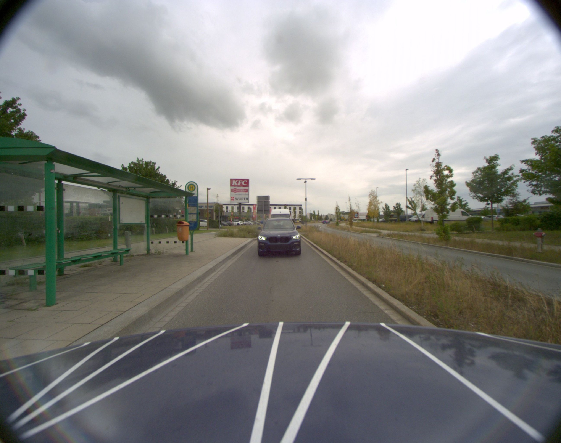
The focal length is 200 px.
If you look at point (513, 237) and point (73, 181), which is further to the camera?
point (513, 237)

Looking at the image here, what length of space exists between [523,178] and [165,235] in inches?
1026

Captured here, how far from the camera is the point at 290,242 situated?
805 cm

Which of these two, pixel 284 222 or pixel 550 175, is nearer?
pixel 284 222

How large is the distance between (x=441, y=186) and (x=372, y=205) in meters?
26.1

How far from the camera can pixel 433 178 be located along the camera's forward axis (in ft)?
42.1

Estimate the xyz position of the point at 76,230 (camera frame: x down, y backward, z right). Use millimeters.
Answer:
(373, -11161, -11630)

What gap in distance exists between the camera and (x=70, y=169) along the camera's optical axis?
320cm

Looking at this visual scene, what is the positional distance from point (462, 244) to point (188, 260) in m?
15.1

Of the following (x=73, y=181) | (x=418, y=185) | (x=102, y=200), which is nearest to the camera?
(x=73, y=181)

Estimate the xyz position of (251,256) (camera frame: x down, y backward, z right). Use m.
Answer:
(1.52, -9.24, -1.41)

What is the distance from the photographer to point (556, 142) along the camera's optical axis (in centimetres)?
1192

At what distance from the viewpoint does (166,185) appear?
57.9ft

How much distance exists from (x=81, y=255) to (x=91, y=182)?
518 centimetres

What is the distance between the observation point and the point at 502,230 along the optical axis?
57.3ft

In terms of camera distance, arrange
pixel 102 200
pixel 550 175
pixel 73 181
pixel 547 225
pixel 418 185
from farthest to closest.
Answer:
pixel 418 185 → pixel 547 225 → pixel 550 175 → pixel 102 200 → pixel 73 181

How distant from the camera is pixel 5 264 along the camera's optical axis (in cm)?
589

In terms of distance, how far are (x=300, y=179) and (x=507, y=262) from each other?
2103 centimetres

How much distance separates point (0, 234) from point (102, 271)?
683 centimetres

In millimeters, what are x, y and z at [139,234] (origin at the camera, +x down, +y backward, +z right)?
(877, -16259, -11733)

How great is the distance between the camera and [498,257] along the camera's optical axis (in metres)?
8.55

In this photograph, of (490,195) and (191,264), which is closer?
(191,264)

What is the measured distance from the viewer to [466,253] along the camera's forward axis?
9.68 m
